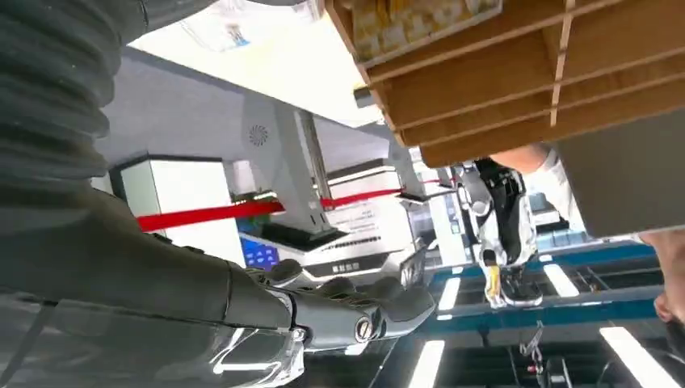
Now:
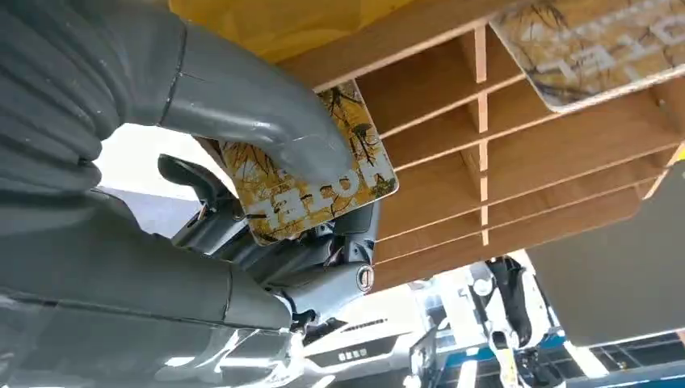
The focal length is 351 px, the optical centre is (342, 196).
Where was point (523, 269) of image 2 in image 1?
[521, 194]
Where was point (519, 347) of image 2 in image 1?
[507, 264]
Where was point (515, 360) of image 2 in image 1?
[500, 276]
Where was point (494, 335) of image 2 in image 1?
[485, 253]
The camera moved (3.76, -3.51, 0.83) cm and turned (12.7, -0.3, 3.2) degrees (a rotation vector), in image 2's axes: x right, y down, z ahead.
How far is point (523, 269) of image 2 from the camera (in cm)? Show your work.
Match in image 1: (521, 194)
Lens distortion: small
Corrected for the turn = (521, 194) rotated by (-12.7, 0.3, -3.2) degrees = (529, 263)
Shift in x = 529 - 523 = 6 px, too small to triangulate
Estimated depth: about 200.0 cm
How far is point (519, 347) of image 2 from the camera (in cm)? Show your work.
Match in image 1: (507, 264)
Lens distortion: small
Corrected for the turn = (507, 264) rotated by (-12.7, 0.3, -3.2) degrees = (527, 340)
Shift in x = 527 - 519 = 8 px, too small to triangulate
Estimated depth: about 178.0 cm
